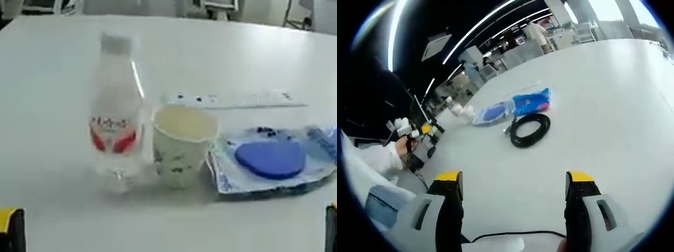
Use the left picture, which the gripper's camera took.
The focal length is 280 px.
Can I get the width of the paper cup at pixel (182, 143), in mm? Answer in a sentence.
To grasp the paper cup at pixel (182, 143), the gripper must open about 58 millimeters.
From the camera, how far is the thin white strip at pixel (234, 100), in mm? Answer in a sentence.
In this image, the depth of the thin white strip at pixel (234, 100) is roughly 500 millimeters.
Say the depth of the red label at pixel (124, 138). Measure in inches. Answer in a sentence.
Seen from the camera, the red label at pixel (124, 138) lies at a depth of 10.1 inches.
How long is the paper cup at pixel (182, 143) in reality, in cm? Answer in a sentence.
The physical length of the paper cup at pixel (182, 143) comes to roughly 9.3 centimeters.
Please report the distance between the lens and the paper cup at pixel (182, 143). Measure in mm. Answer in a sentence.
The paper cup at pixel (182, 143) lies at roughly 266 millimeters from the camera.
